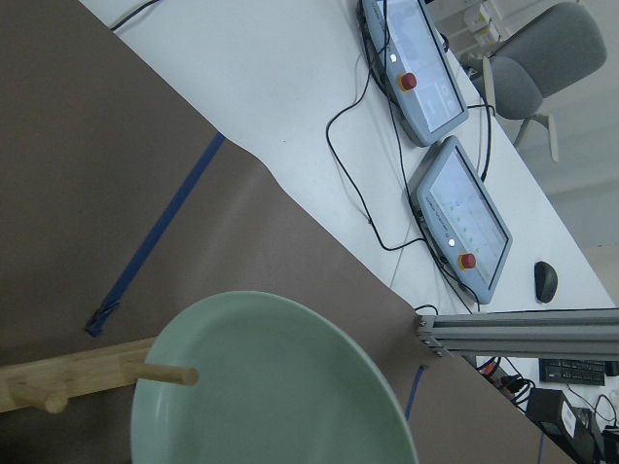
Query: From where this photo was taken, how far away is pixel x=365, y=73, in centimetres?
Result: 82.2 cm
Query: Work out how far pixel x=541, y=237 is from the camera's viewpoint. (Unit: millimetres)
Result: 1234 mm
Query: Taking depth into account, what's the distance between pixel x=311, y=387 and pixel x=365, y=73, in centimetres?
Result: 69.5 cm
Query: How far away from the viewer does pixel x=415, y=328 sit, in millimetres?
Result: 619 mm
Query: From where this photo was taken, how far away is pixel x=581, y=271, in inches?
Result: 55.6 in
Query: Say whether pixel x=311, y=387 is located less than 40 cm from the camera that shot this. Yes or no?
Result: Yes
